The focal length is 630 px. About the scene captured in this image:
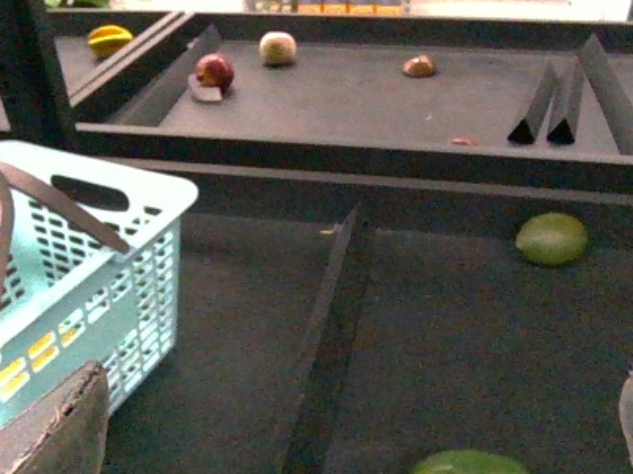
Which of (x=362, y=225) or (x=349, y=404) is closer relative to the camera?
(x=349, y=404)

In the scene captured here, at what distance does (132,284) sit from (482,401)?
362mm

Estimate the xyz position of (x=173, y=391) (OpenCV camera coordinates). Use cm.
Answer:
(-14.6, 15.8, 63.4)

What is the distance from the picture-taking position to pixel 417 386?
64.7cm

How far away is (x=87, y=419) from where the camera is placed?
89mm

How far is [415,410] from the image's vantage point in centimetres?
62.2

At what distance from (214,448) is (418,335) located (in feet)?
0.861

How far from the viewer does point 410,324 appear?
72.4cm

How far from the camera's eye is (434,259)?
32.69 inches

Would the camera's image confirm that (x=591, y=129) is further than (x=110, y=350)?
Yes

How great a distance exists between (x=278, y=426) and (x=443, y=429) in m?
0.161

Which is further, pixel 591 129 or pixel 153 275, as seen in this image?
pixel 591 129

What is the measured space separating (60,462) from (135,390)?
1.904 ft

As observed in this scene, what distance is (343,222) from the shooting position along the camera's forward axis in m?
0.907

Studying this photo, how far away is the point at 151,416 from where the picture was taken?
1.991ft

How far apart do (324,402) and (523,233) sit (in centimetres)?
37.6

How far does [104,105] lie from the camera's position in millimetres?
1204

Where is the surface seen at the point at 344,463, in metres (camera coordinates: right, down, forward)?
(0.026, 0.207, 0.567)

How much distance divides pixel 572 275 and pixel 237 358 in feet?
1.427

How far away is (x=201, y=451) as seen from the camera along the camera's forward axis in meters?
0.575

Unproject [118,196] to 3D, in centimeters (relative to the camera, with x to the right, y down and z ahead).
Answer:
(-20.9, -4.2, 66.1)
